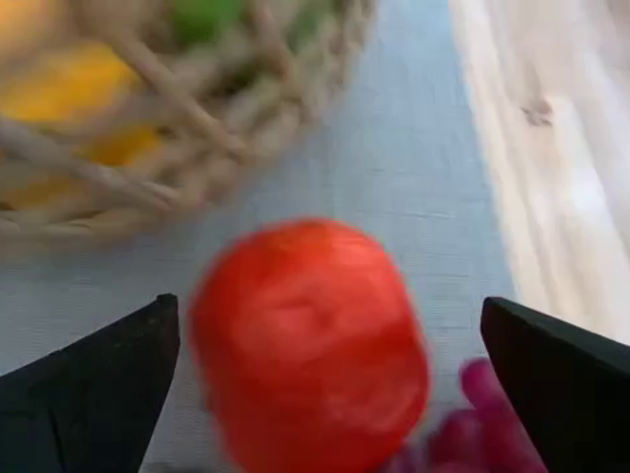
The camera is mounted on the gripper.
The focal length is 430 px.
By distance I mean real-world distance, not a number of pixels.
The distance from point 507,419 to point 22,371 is 133 millimetres.
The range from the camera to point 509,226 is 228 millimetres.
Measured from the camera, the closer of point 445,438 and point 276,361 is point 276,361.
